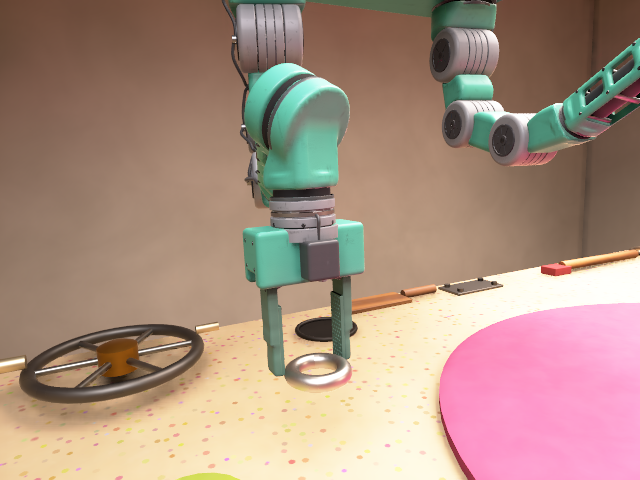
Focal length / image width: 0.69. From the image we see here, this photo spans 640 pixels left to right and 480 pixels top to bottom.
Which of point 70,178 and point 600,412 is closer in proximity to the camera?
point 600,412

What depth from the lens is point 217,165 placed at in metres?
1.99

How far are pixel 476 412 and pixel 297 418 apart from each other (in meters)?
0.24

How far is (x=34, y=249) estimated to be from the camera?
173.1 cm

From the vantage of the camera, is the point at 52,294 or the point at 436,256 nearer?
the point at 52,294

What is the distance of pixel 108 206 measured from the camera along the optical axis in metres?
1.82

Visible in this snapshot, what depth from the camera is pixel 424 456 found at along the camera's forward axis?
1.730 ft

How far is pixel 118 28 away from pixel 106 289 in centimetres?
104.5

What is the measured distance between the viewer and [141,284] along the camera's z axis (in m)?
1.92

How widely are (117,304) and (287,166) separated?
1.73 meters

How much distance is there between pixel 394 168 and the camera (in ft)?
7.87

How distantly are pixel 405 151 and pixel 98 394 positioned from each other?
2071mm

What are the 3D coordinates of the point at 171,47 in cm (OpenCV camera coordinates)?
(-61.3, -79.5, 185.2)

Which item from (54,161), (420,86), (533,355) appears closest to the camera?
(533,355)

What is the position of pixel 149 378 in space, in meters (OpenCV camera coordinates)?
(-0.249, 0.202, 0.654)

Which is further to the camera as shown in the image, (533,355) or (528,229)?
(528,229)

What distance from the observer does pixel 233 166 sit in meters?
2.02

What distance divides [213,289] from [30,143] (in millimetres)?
918

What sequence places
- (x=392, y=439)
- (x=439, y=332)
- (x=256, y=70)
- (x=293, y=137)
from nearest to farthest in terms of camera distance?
(x=293, y=137) < (x=392, y=439) < (x=256, y=70) < (x=439, y=332)

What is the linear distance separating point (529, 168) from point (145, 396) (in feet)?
9.06

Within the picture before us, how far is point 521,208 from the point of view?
285.3 cm

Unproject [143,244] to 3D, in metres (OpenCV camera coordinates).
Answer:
(-0.748, 0.019, 1.900)

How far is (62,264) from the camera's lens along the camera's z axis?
1778mm
